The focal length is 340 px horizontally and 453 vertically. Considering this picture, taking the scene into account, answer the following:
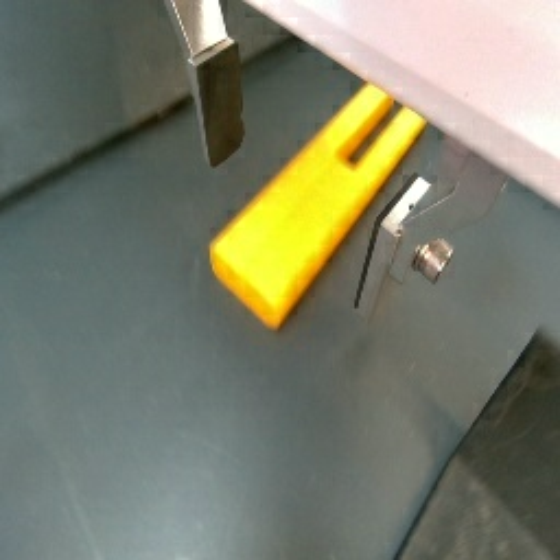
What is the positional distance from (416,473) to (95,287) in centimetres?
14.5

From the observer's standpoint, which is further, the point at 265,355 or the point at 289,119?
the point at 289,119

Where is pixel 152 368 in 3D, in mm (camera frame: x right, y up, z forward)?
(-49, -27, 137)

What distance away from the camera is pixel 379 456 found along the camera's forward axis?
121mm

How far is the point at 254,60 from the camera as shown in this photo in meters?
0.244

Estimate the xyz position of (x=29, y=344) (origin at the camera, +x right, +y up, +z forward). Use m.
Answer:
(-0.102, -0.020, 0.142)

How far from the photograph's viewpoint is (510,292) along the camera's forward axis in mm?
155

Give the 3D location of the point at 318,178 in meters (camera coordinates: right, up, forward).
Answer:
(0.022, 0.038, 0.170)

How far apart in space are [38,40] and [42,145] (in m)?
0.041

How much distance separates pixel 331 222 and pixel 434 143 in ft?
0.325

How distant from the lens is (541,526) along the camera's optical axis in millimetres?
102

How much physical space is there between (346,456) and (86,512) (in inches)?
3.51

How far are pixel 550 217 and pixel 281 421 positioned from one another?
0.164m

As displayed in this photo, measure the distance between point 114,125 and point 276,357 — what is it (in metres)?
0.143

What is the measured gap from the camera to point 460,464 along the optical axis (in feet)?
0.370

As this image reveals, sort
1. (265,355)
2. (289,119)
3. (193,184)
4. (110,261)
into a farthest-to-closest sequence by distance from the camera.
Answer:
(289,119) > (193,184) > (110,261) > (265,355)

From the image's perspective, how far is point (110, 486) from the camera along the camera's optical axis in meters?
0.116

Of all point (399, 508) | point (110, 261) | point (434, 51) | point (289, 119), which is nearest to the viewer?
point (434, 51)

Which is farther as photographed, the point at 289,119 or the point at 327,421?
the point at 289,119

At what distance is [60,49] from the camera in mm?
182

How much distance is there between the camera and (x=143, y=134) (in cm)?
21.1

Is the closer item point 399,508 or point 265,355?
point 399,508

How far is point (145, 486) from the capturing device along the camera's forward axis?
0.116 meters
